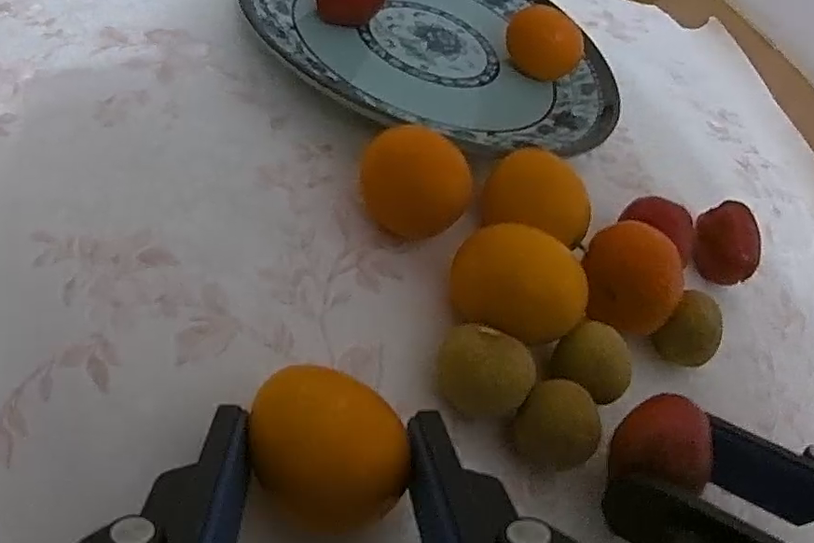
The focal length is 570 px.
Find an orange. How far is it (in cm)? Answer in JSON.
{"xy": [329, 448], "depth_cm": 10.3}
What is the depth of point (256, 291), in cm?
15.3
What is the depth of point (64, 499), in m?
0.112
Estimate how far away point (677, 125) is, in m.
0.262
